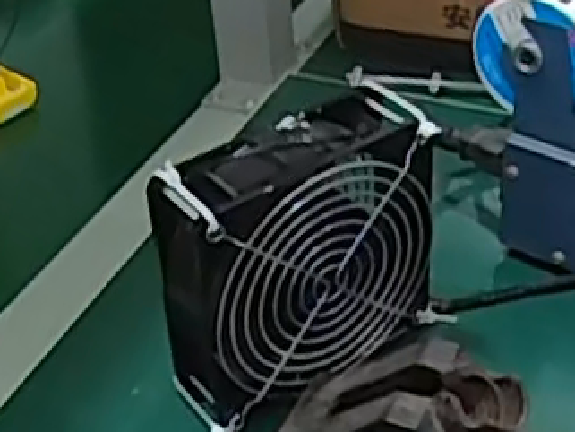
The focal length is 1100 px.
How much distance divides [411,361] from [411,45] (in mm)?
368

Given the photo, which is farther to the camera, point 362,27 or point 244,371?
point 362,27

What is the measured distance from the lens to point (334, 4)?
2.453 feet

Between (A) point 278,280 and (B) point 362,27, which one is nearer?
(A) point 278,280

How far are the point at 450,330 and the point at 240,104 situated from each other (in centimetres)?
24.8

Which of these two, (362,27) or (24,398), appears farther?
(362,27)

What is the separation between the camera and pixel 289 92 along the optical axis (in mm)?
733

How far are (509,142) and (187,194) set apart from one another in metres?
0.190

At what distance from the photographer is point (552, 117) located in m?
0.520

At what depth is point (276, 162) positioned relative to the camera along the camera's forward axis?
1.436 feet

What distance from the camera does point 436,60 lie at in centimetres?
75.3

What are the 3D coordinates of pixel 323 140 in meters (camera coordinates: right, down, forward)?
(0.015, -0.031, 0.447)

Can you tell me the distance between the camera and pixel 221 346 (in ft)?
1.507

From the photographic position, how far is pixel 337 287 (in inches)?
18.64

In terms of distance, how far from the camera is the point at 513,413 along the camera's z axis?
40.6cm

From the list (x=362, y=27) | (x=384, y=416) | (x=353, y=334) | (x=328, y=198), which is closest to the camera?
(x=384, y=416)

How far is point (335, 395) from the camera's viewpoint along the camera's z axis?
45.1cm

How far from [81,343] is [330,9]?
0.322 metres

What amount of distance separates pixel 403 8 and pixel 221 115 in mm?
139

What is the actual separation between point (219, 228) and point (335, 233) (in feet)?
0.213

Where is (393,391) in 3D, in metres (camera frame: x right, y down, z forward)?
(0.039, 0.065, 0.413)

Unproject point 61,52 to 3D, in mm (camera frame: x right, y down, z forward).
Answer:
(-358, -259, 1730)

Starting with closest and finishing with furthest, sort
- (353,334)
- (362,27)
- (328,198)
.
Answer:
(328,198)
(353,334)
(362,27)
